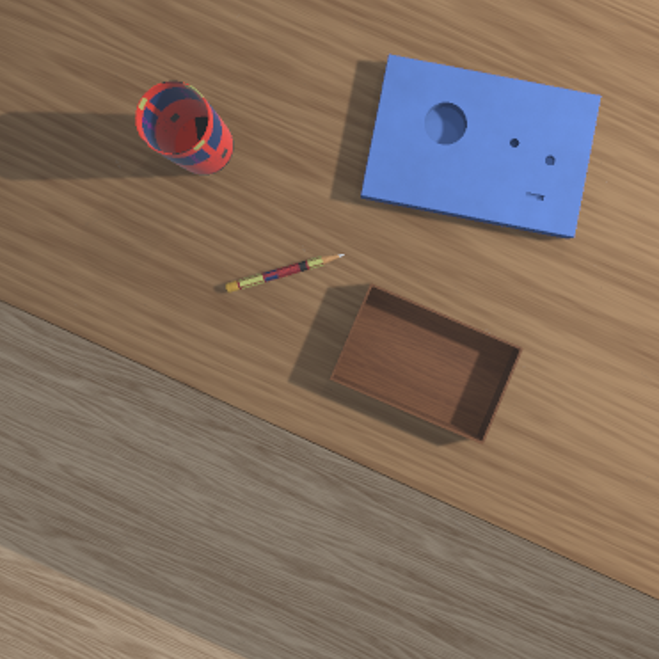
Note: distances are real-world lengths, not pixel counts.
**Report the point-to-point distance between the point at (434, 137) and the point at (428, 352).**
20.1 cm

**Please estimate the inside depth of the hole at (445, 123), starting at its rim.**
1.5 cm

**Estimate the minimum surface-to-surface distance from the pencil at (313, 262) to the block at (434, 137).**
5.5 cm

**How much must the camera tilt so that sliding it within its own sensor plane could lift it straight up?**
85 deg

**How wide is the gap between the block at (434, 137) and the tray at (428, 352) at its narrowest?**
7.7 cm

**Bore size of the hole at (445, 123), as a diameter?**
3.9 cm

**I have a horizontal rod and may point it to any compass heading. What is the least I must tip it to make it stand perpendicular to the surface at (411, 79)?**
90 deg

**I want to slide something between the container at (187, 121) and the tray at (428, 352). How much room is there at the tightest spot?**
17.5 cm

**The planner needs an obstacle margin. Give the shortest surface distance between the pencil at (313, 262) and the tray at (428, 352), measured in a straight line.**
3.6 cm

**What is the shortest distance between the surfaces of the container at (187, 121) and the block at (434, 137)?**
12.6 cm

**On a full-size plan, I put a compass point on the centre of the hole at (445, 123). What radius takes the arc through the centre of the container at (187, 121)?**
22.6 cm

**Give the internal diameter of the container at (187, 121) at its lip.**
5.6 cm

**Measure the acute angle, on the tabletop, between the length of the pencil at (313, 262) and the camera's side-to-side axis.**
16 deg

